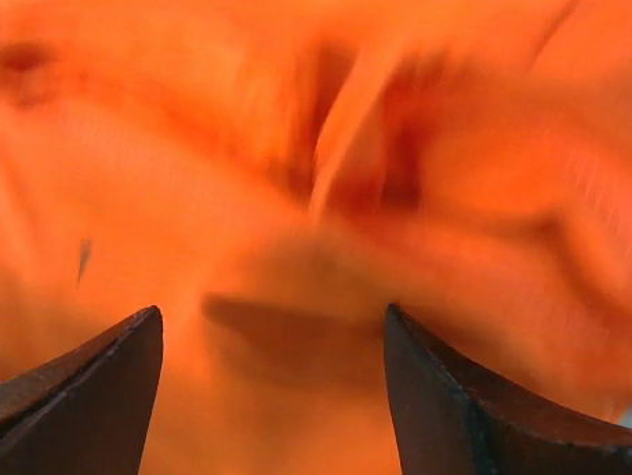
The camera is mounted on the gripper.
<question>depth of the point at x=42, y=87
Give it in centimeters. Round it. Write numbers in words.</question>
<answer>Sixteen centimetres.</answer>
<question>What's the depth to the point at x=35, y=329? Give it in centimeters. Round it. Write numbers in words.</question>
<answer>Nineteen centimetres.</answer>
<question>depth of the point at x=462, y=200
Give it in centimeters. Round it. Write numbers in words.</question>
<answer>Thirteen centimetres.</answer>
